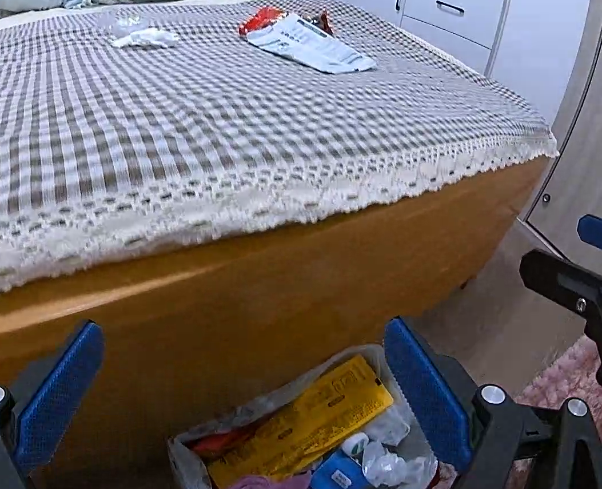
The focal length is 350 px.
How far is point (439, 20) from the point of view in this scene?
106.7cm

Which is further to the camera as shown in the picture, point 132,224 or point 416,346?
point 132,224

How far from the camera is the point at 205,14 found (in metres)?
0.644

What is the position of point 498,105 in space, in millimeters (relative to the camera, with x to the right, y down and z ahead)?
(331, -214, 477)

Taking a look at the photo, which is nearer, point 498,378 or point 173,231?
point 173,231

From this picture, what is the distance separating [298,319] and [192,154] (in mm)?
144

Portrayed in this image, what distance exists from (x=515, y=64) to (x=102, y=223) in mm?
1280

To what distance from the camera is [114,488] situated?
364 mm

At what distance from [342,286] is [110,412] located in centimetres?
19.5

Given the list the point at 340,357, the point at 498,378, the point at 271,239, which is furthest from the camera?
the point at 498,378

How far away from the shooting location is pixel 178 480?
0.271m

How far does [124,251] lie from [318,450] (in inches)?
12.83

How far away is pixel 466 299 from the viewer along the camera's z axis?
2.658 feet

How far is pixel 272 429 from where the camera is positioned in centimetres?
35.7

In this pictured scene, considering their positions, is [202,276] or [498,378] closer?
[202,276]

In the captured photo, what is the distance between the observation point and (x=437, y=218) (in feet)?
1.003

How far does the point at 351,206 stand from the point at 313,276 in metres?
0.053

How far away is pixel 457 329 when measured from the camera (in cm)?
73.6

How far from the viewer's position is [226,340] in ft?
0.717

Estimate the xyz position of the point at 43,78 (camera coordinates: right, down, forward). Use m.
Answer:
(-0.244, -0.161, 0.244)

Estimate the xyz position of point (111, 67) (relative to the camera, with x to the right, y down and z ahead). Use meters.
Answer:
(-0.189, -0.182, 0.289)

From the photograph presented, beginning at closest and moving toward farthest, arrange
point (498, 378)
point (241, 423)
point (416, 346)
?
point (416, 346), point (241, 423), point (498, 378)

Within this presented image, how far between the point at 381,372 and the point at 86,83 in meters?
0.438
